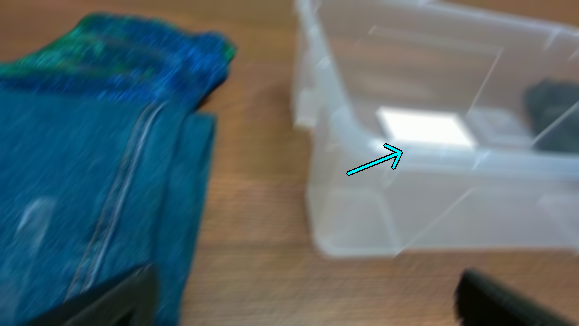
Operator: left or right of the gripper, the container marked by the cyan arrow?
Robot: Going by the photo, right.
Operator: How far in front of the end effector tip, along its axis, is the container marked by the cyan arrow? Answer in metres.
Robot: 0.072 meters from the fingertips.
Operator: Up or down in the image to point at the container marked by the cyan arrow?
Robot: Up from the camera's view.
